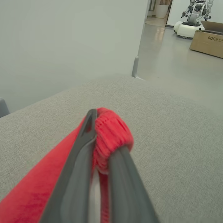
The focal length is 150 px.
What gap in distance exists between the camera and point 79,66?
2.705 ft

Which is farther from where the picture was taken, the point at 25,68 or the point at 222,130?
the point at 25,68

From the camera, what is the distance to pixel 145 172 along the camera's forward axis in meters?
0.261

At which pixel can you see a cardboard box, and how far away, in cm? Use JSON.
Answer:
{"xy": [218, 45], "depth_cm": 222.4}

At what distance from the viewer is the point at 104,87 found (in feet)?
1.597

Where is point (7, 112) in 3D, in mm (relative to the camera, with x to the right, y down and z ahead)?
(-465, 4, 625)

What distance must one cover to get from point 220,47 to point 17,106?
267.8 cm

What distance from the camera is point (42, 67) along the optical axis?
66.5 centimetres

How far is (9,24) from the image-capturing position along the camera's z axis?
1.596 ft

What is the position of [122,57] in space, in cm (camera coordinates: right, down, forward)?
(7.8, -38.3, 106.2)

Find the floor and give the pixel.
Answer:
(206, 81)

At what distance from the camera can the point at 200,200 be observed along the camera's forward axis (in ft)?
0.801

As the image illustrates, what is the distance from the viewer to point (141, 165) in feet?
0.887

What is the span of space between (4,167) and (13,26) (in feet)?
1.721

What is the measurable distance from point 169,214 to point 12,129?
0.315 m

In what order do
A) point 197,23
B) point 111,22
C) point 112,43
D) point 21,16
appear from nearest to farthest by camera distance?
point 21,16 → point 111,22 → point 112,43 → point 197,23

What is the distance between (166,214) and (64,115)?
0.262 m

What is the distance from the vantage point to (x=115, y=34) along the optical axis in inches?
35.76
